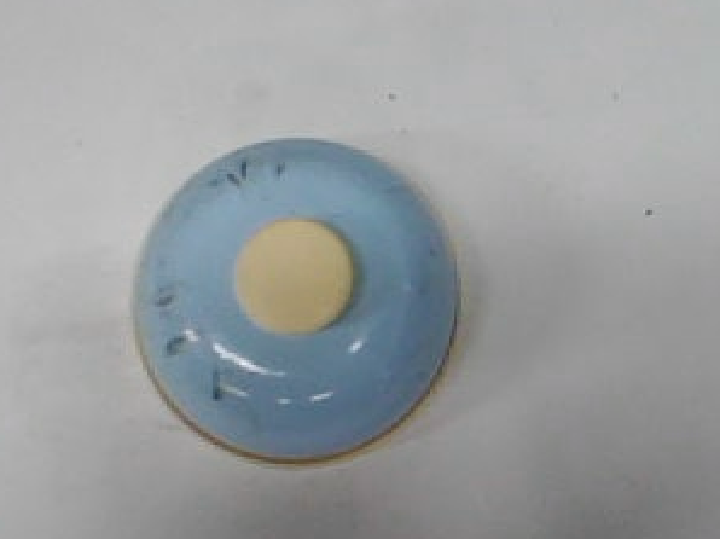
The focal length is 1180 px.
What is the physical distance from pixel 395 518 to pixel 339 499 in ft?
0.038

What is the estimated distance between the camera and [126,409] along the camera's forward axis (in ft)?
0.784

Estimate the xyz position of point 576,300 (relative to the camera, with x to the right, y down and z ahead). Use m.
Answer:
(0.045, 0.006, 0.243)

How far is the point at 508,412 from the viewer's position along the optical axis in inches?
9.44

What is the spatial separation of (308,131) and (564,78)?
56mm

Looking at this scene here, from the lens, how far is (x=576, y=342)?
0.242 m

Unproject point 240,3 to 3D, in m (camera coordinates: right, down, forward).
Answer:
(-0.025, -0.057, 0.252)

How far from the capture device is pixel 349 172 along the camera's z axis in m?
0.212

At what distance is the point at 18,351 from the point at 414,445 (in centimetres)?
8.1

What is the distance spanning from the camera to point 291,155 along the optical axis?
21.4cm

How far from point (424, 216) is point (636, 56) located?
68 millimetres

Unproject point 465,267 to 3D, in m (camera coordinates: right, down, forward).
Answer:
(0.022, -0.001, 0.244)

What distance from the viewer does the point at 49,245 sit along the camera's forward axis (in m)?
0.243

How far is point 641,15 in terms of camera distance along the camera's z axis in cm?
25.2

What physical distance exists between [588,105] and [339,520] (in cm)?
10.0

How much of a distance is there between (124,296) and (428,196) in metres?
0.066

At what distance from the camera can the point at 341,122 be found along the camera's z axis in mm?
248

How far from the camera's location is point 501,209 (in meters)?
0.246
